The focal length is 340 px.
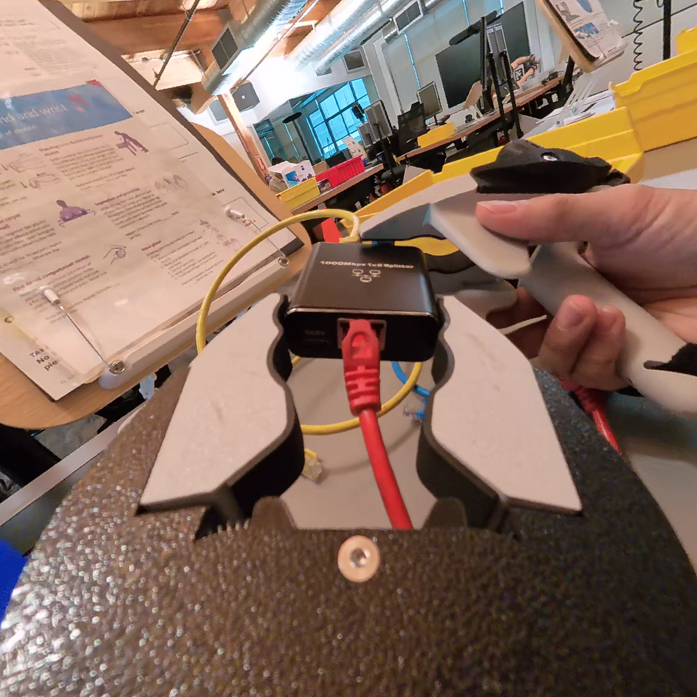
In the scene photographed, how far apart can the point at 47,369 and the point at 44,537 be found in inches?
11.01

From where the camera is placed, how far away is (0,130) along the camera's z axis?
316 millimetres

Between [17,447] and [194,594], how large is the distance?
0.770 metres

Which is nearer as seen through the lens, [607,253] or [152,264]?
[607,253]

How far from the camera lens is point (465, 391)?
82 mm

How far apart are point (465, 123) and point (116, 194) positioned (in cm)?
384.6

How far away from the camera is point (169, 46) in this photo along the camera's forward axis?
14.556ft

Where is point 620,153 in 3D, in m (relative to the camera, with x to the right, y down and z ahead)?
(0.313, -0.224, 0.358)

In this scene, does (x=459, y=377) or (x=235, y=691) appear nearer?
(x=235, y=691)

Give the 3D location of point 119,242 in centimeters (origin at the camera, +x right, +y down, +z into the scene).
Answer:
(-21.8, -10.4, 32.8)

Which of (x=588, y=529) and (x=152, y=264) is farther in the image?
(x=152, y=264)

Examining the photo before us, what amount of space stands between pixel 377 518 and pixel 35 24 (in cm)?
63.1

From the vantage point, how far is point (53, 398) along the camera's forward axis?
10.52 inches

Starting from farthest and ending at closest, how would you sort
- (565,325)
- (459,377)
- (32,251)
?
(32,251)
(565,325)
(459,377)

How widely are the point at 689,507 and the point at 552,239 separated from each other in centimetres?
12.4

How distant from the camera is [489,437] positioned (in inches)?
2.83

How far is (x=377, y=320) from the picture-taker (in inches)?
4.42

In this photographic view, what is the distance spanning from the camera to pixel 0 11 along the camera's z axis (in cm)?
37.4

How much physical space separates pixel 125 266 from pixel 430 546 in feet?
1.200

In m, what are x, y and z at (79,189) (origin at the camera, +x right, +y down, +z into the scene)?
(-0.258, -0.155, 0.328)

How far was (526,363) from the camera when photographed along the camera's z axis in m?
0.090

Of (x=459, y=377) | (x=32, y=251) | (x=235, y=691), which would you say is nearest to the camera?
(x=235, y=691)

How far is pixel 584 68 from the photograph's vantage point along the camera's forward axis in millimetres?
788
